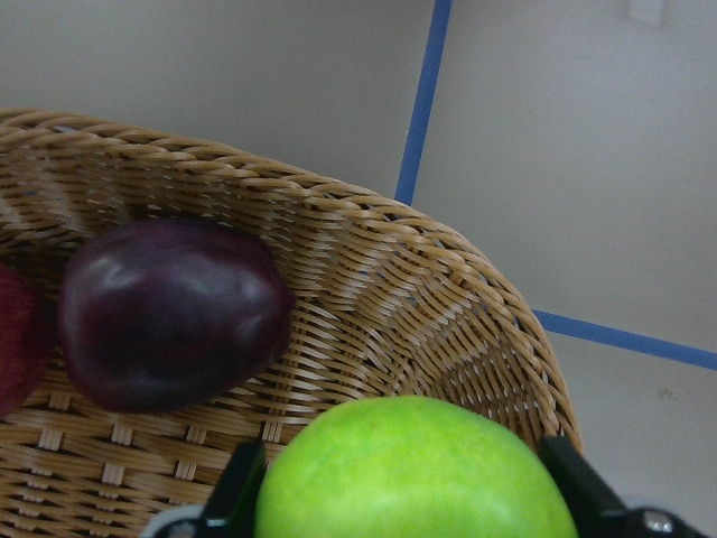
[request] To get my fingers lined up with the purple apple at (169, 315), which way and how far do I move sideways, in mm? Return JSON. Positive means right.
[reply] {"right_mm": -82}
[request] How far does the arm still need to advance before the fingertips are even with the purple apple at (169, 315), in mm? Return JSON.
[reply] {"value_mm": 32}
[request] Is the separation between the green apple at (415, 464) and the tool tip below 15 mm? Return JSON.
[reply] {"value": false}
